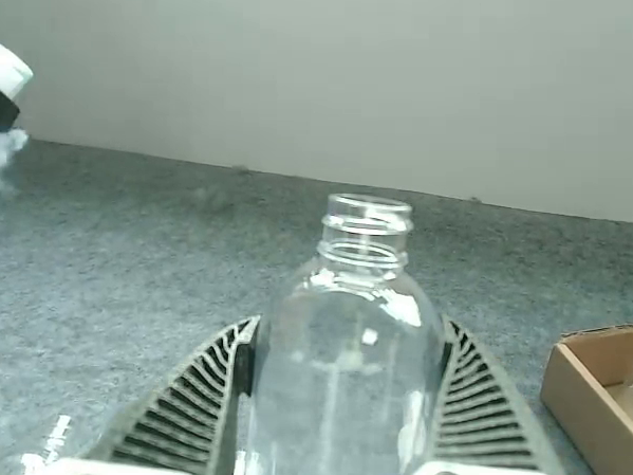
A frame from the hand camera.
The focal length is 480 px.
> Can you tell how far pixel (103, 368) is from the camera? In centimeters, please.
28.3 centimeters
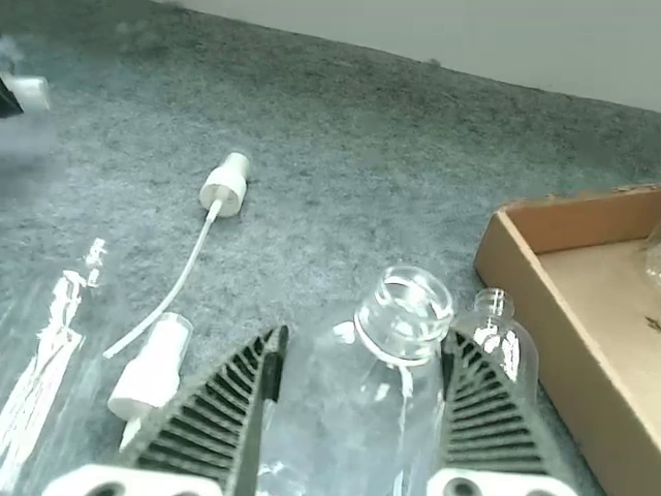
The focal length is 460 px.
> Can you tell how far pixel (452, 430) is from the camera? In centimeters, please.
9.1 centimeters
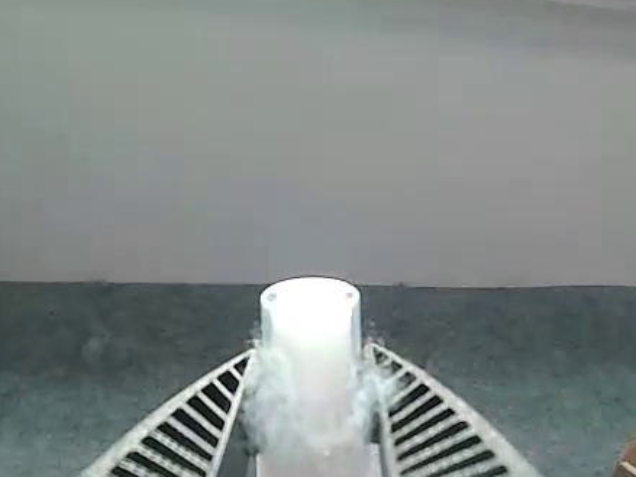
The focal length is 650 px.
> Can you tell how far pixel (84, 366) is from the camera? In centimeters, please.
42.3 centimeters
